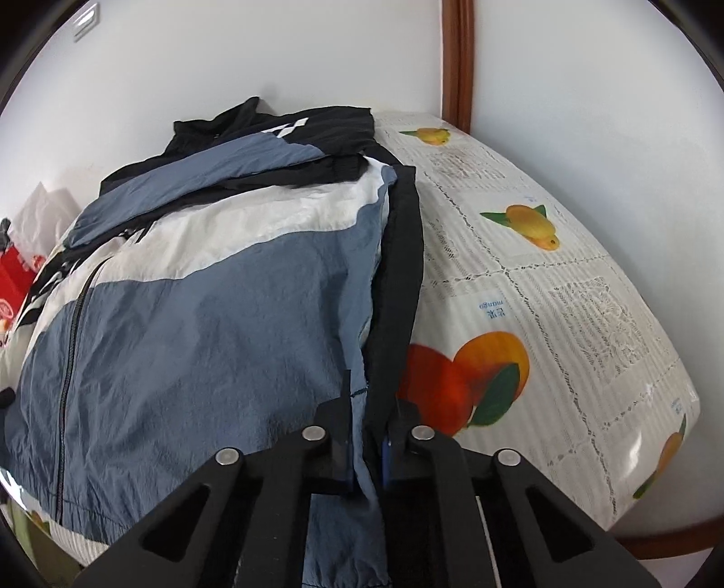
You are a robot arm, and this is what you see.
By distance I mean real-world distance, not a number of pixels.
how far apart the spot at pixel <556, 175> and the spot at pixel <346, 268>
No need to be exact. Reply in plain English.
The distance of the spot at pixel <556, 175> from the spot at pixel <346, 268> is about 38 cm.
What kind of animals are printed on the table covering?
The table covering is printed with fruit and text, not animals.
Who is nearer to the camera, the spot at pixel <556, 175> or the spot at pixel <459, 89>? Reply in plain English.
Between the spot at pixel <556, 175> and the spot at pixel <459, 89>, the one closer to the camera is the spot at pixel <556, 175>.
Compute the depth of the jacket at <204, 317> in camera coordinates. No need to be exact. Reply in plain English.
The z-distance from the camera to the jacket at <204, 317> is 14 cm.
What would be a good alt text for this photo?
A robot gripper holds the edge of a jacket laid out on a table with a fruit-patterned covering.
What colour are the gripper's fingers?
The gripper's fingers are black.
